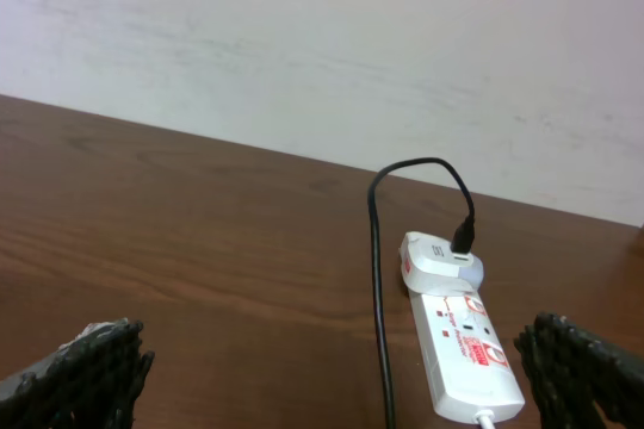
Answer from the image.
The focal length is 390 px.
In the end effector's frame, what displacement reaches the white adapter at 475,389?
Right: 104 mm, down: 151 mm, forward: 121 mm

